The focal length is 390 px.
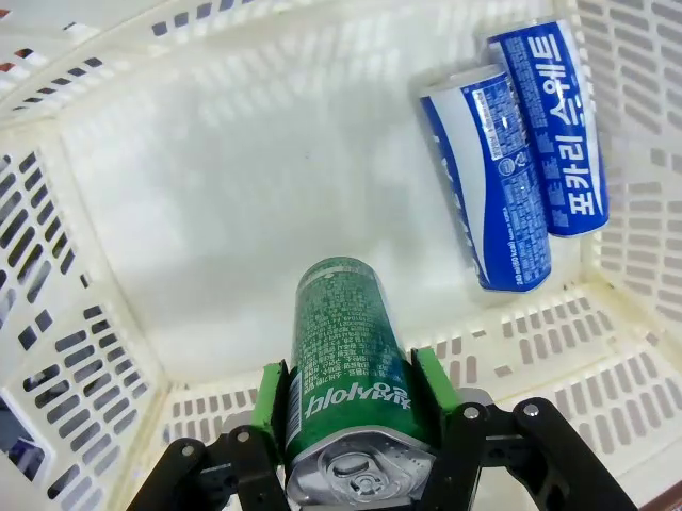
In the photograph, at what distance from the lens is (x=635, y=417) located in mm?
155

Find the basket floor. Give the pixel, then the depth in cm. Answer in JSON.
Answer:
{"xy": [236, 180], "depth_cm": 23.4}

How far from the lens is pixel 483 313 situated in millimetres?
281

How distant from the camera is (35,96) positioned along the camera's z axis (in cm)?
14.7

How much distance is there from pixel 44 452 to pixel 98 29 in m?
0.21

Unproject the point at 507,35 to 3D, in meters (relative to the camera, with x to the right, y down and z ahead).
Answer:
(0.091, -0.124, 0.173)

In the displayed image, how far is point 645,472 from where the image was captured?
126 millimetres

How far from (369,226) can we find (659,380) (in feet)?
0.70

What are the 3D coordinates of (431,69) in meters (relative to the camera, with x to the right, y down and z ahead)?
(0.054, -0.117, 0.211)

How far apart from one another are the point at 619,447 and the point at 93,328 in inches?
12.82

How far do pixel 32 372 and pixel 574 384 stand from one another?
31.2 cm

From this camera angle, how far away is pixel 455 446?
91 millimetres

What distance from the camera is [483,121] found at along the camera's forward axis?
179 millimetres

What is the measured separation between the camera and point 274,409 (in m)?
0.12

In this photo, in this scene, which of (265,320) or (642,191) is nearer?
(642,191)

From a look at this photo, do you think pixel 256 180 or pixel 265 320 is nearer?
pixel 256 180

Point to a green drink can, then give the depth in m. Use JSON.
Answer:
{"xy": [341, 330], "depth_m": 0.144}

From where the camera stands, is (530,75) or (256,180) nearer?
(530,75)

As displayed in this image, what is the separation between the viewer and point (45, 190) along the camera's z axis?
0.648 ft
